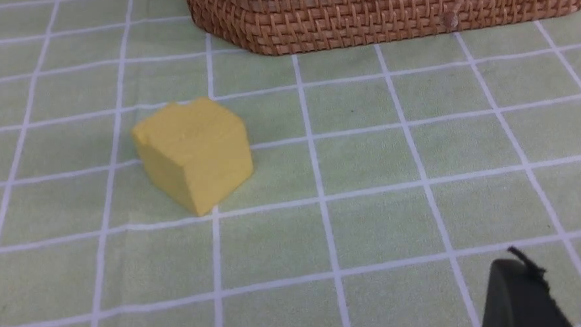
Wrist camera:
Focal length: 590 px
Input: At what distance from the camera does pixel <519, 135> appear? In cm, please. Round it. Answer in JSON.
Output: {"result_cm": 28}
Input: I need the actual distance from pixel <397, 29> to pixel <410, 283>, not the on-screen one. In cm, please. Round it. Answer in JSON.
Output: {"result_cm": 16}
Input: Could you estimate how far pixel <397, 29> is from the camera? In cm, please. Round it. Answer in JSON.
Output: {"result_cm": 33}
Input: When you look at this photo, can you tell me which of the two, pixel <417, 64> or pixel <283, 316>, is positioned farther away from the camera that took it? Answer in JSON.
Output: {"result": "pixel <417, 64>"}
